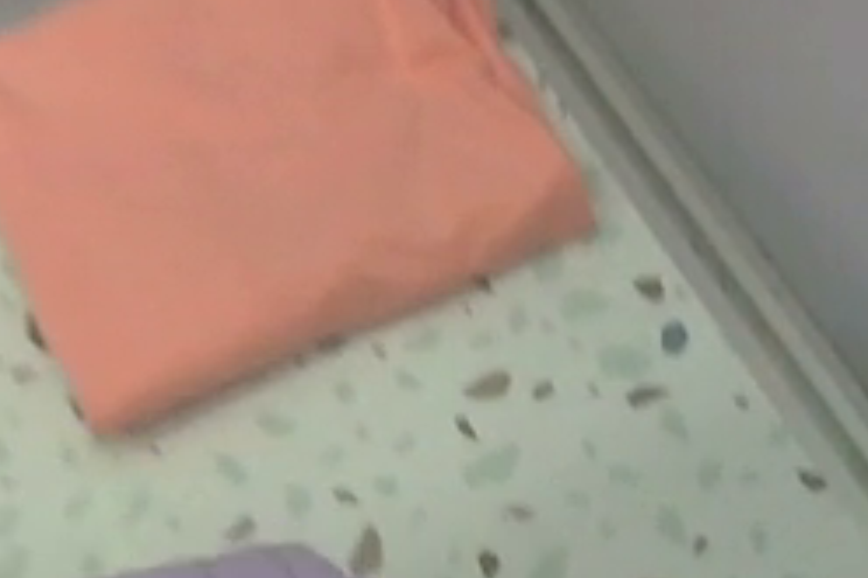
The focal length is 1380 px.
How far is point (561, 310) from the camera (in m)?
0.594
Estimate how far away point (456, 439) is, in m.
0.573
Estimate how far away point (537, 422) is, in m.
0.573
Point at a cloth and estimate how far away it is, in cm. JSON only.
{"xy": [264, 145], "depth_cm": 60.9}
